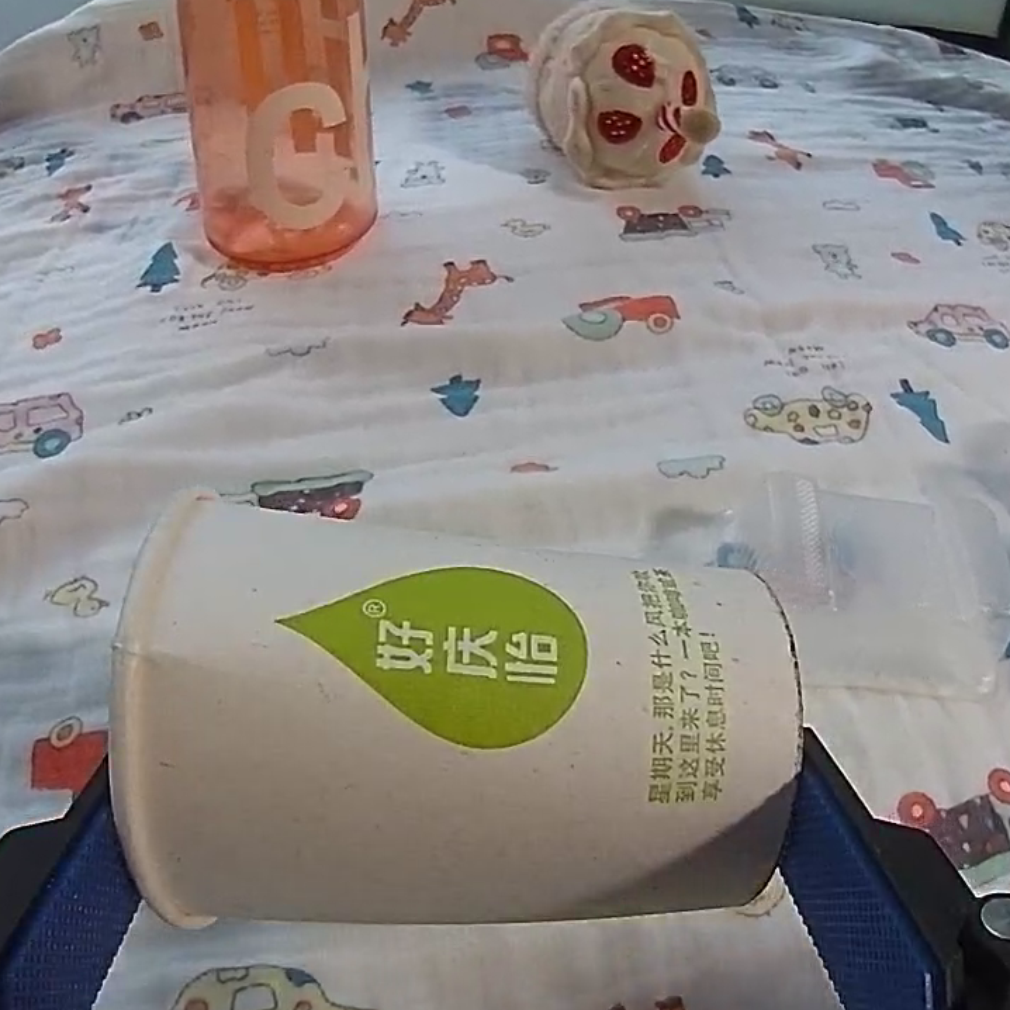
With two side-by-side cameras at this spot, which would have the bigger pixel offset between views: the paper cup located at (349, 719) or the small plush toy located at (615, 78)?
the paper cup
From the camera's viewpoint, on which side of the paper cup located at (349, 719) is the small plush toy located at (615, 78) not located: left or right?
left
If someone named the wrong side of the small plush toy located at (615, 78) for the paper cup located at (349, 719) from the camera's view, which side would a correction say: left or right?
left
If the rule is 'grab the paper cup located at (349, 719) unless it is farther from the camera than the small plush toy located at (615, 78)', should the paper cup located at (349, 719) be grabbed?
yes
